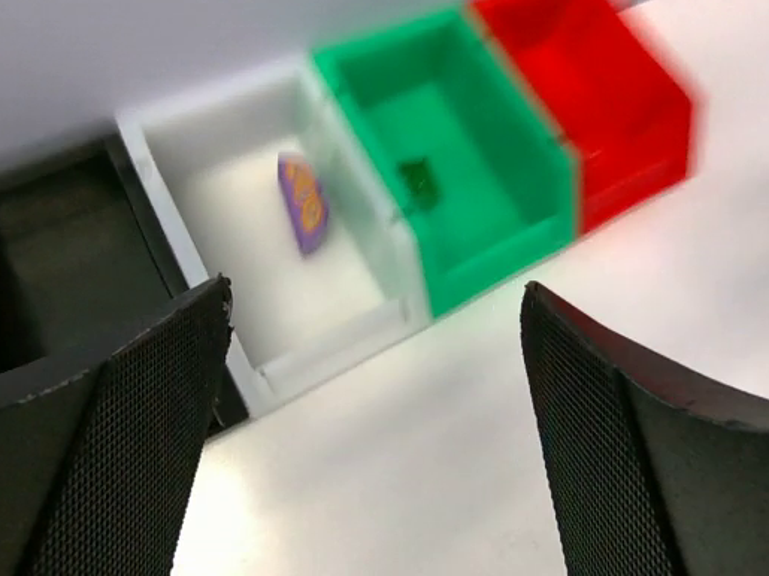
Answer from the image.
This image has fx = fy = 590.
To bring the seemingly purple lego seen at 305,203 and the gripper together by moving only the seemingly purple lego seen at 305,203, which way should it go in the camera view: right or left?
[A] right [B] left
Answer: A
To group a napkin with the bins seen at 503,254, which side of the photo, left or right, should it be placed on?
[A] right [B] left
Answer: A
